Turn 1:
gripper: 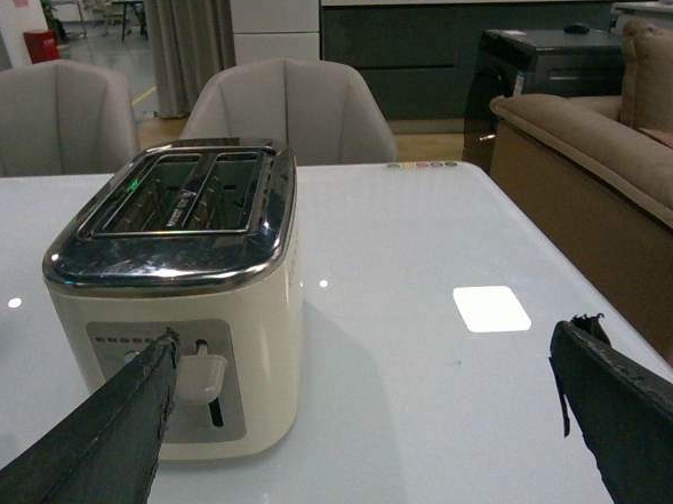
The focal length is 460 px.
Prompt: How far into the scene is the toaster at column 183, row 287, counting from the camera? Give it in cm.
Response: About 24.6 cm

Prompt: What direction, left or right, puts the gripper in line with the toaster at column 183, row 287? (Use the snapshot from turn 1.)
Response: Left

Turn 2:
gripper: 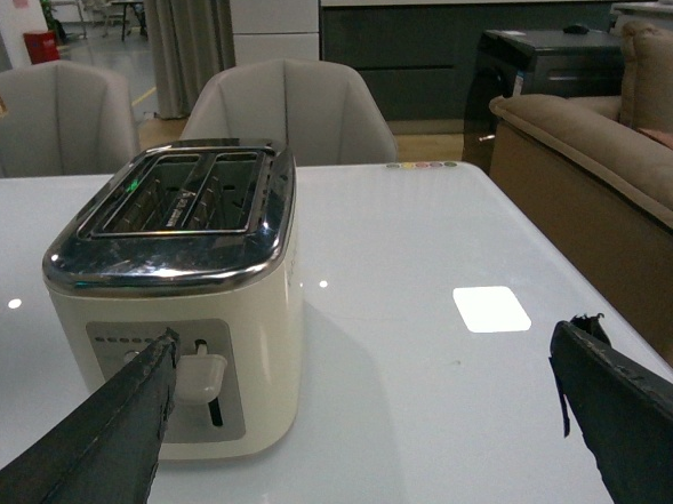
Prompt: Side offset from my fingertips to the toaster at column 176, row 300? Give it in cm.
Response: Left 8.0 cm

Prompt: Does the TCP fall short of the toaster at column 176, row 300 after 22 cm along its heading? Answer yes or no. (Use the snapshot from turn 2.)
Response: No

